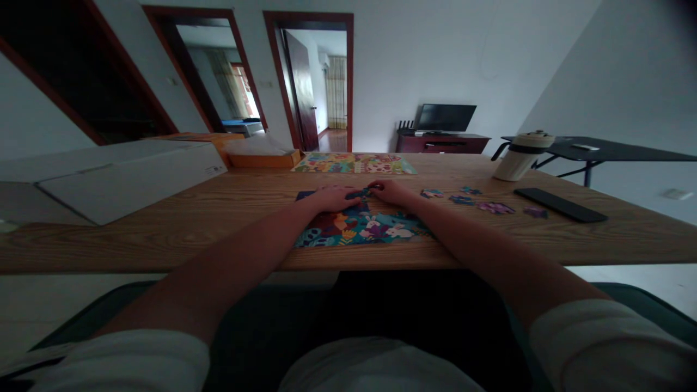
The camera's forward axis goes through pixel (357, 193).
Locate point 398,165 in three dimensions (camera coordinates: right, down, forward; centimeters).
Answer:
(17.1, -15.1, 71.3)

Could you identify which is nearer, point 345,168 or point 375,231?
point 375,231

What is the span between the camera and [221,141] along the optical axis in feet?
1.953

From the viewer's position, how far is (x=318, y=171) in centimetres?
62.9

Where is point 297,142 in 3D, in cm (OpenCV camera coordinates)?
(-95.3, -105.7, 273.9)

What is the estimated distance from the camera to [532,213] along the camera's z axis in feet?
1.360

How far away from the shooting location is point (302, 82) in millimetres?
2593

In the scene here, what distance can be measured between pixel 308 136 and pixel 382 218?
324.3 centimetres

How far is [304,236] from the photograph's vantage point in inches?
12.61

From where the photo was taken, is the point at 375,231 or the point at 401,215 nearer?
the point at 375,231

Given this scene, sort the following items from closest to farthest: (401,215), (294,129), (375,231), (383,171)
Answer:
(375,231) < (401,215) < (383,171) < (294,129)

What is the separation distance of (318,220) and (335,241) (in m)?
0.078

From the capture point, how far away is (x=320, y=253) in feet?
0.916

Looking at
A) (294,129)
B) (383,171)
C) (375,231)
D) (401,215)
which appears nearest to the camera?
(375,231)

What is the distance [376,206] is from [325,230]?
14.7 centimetres

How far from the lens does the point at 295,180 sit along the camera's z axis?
549 mm

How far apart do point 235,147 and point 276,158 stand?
136 mm

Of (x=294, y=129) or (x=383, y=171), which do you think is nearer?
(x=383, y=171)

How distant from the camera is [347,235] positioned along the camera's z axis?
32.3cm

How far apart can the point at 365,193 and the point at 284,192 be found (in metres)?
0.224

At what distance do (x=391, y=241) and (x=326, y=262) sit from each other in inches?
4.82

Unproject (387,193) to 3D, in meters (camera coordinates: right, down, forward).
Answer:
(0.070, 0.002, 0.408)

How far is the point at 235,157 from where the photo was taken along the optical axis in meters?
0.604
